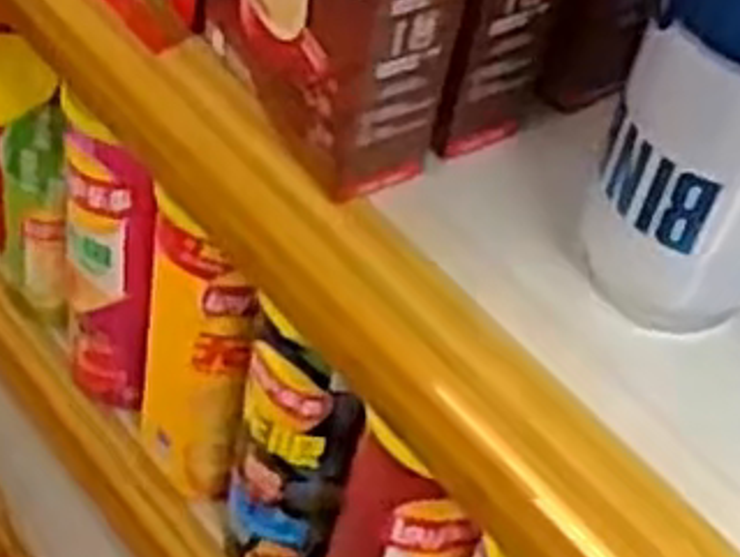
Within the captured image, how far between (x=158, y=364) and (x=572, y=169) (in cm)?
28.0

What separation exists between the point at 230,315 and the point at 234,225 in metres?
0.13

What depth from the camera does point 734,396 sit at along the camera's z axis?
1.599 feet

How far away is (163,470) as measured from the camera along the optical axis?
0.76 m

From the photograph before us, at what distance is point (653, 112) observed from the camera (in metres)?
0.43

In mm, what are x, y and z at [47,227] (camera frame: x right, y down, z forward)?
(-174, -27, 769)

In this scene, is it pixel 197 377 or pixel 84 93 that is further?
pixel 197 377

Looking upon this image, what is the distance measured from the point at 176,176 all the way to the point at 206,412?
7.89 inches

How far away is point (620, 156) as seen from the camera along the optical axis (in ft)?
1.49

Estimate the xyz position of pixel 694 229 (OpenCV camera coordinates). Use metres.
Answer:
(0.097, -0.015, 0.443)

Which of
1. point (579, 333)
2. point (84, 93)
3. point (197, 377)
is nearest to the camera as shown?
point (579, 333)

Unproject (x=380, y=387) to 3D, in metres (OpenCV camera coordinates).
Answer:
(0.003, 0.036, 0.491)

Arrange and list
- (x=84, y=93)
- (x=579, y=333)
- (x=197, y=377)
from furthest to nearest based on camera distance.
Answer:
(x=197, y=377) > (x=84, y=93) > (x=579, y=333)

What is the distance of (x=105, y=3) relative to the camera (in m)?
0.56

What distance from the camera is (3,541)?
41.57 inches

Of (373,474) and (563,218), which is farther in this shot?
(373,474)

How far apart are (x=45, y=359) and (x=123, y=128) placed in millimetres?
291

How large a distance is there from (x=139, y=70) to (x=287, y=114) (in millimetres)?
81

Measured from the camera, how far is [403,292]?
0.48m

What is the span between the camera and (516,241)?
49.5 centimetres

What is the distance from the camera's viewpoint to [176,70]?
21.31 inches

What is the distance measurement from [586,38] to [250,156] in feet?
0.42
